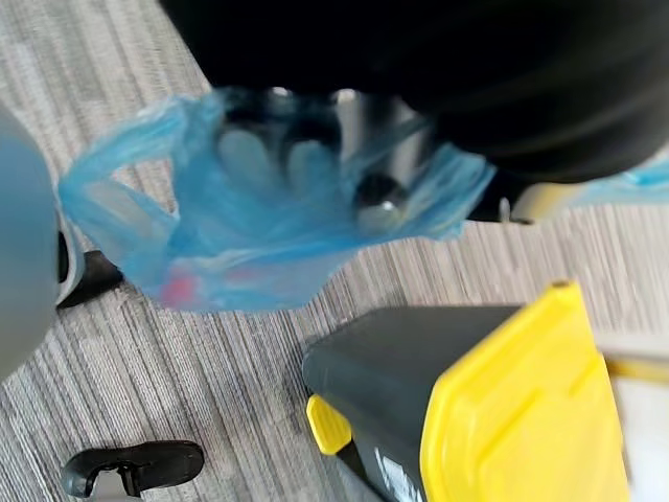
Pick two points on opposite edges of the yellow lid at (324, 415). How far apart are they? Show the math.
Real size ~ 11.2 cm
Opposite edges: (316, 395), (339, 449)
Size in pixels = sqrt((339 - 316)**2 + (449 - 395)**2) = 59 px
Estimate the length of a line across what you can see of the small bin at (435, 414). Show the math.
Real size ~ 49.1 cm
Opposite edges: (313, 431), (611, 390)
Size in pixels = sqrt((611 - 313)**2 + (431 - 390)**2) = 301 px
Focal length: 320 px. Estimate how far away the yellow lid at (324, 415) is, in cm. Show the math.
Depth = focal length * real size / size in pixels = 320 * 11.2 / 59 = 60.7 cm
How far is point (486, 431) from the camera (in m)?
0.299
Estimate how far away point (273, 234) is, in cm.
8.8
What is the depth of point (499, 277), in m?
1.056
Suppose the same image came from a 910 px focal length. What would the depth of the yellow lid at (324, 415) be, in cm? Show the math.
Depth = focal length * real size / size in pixels = 910 * 11.2 / 59 = 172.7 cm
